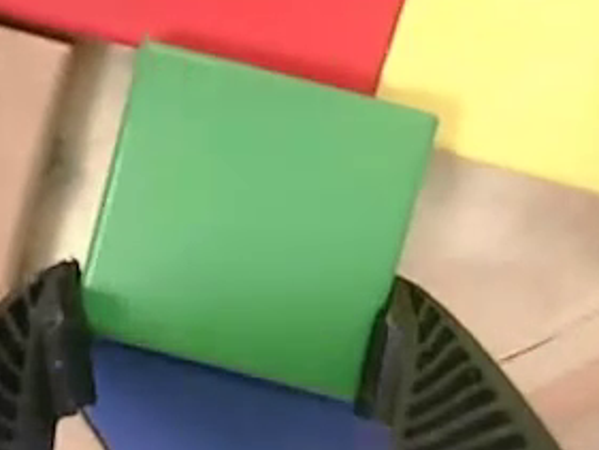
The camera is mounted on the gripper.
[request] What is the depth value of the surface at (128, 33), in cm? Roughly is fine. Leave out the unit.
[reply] 12
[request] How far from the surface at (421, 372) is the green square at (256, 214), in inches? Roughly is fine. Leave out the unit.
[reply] 1
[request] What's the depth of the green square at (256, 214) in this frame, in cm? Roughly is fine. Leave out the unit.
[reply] 12
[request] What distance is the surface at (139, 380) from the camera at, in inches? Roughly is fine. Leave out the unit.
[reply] 5
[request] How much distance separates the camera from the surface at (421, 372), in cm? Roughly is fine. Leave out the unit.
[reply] 11
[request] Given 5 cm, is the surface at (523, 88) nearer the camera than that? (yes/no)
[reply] no
